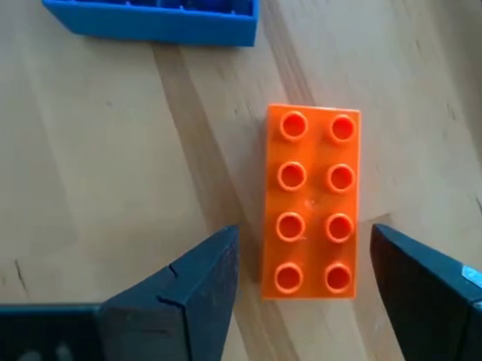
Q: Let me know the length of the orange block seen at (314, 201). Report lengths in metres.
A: 0.06 m
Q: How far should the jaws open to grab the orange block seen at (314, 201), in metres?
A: 0.03 m
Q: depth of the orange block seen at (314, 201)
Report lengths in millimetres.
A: 106 mm
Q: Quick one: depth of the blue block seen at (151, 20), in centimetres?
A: 11 cm
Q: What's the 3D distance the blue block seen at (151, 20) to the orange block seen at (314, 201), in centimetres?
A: 8 cm
